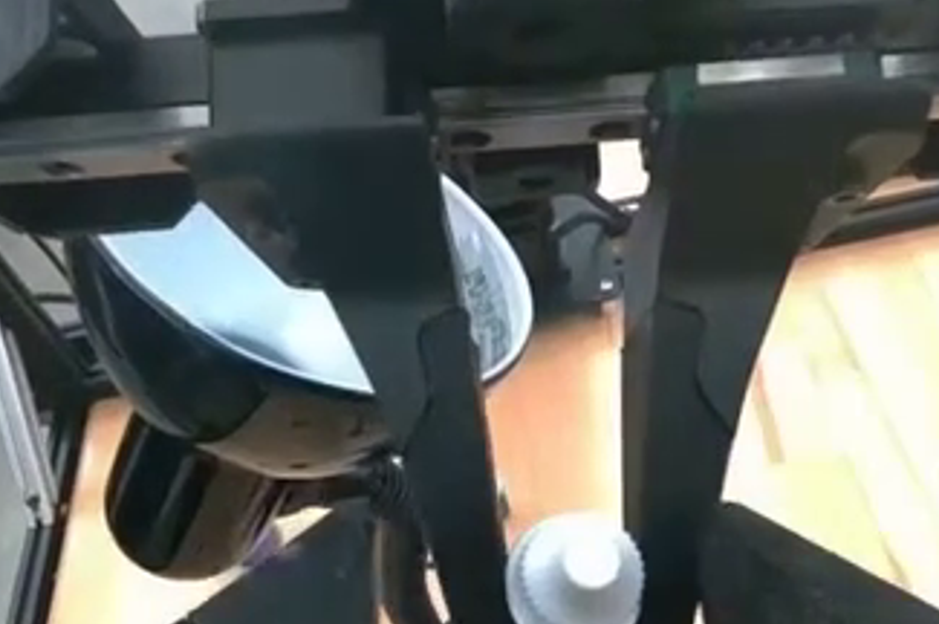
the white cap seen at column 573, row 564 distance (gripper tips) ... 6 millimetres.
